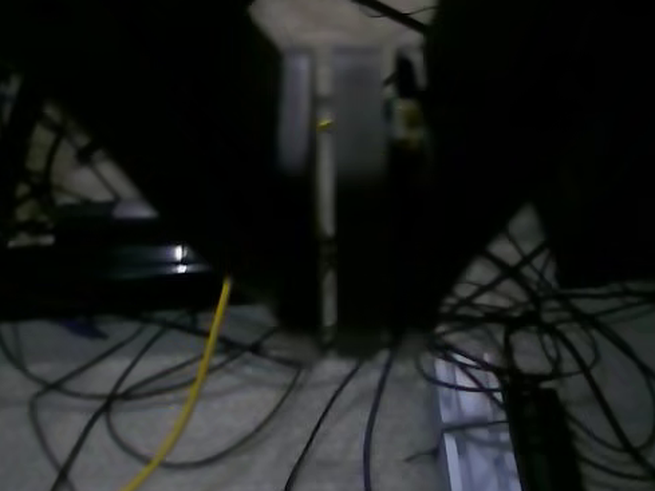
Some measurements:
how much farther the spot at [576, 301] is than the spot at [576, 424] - 115 mm
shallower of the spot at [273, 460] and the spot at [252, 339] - the spot at [273, 460]
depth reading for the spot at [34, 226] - 852 mm
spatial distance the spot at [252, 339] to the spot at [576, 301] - 354 mm
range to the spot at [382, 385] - 714 mm
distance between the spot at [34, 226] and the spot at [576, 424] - 627 mm
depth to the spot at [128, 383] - 723 mm
